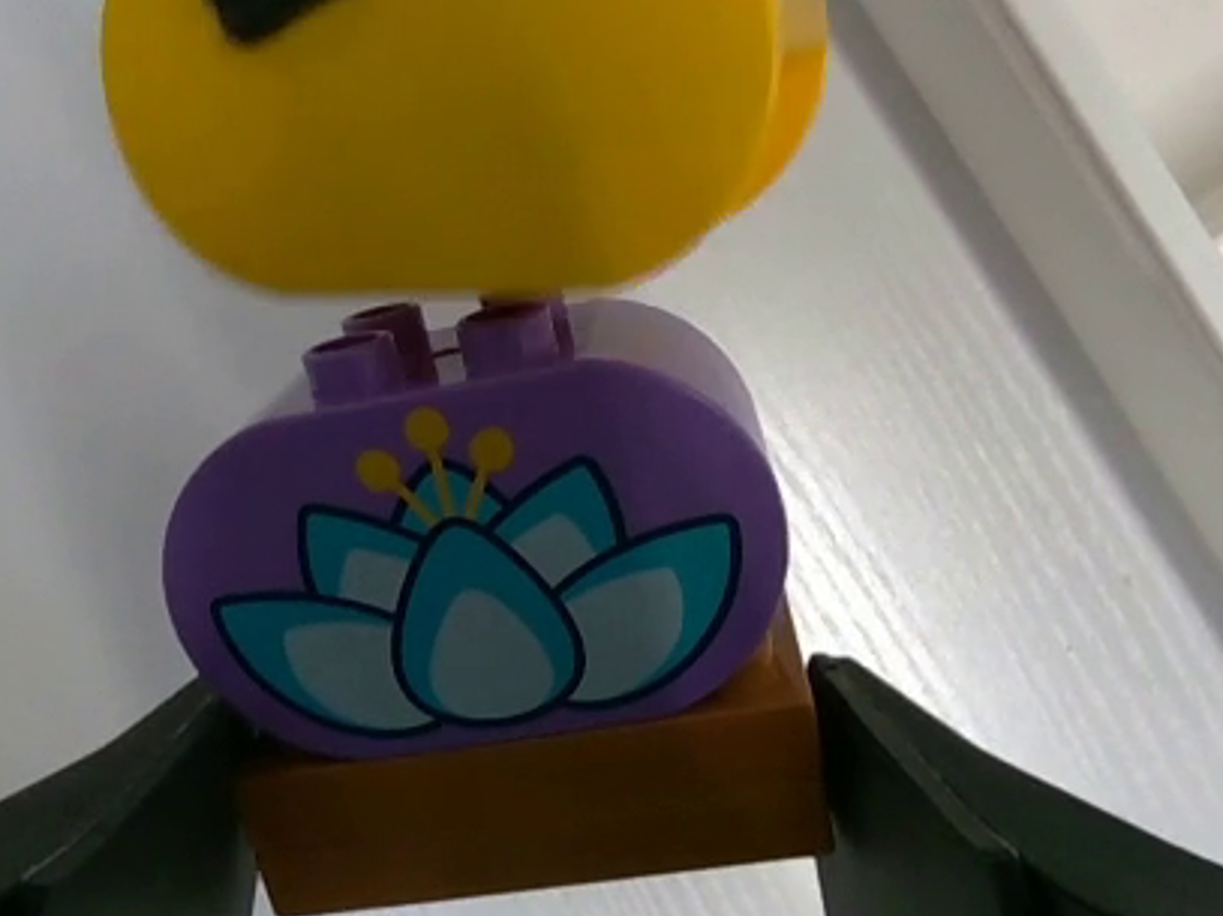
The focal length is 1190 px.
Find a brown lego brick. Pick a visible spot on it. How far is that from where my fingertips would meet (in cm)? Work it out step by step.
Where the fingertips would meet: at (537, 685), depth ≈ 14.9 cm
Brown lego brick: at (707, 785), depth ≈ 12.3 cm
Ahead = object depth - fingertip depth = 12.3 - 14.9 = -2.6 cm
Right of the fingertips ≈ 1.8 cm
Down from the fingertips ≈ 0.7 cm
Distance = √(ahead² + right² + down²) = √((-2.6)² + 1.8² + 0.7²) = 3.2 cm
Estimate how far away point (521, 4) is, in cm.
9.4
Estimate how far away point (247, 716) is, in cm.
12.6
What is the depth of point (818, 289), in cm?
22.6
